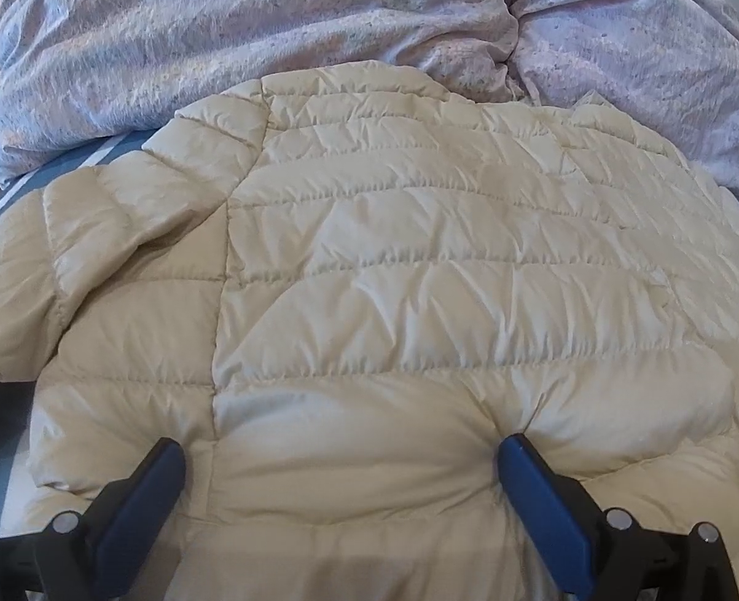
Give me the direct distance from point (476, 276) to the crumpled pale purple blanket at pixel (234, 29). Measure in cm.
~31.9 centimeters

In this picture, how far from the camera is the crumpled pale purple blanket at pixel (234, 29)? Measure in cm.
~26.5 centimeters

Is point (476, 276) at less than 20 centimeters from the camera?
yes

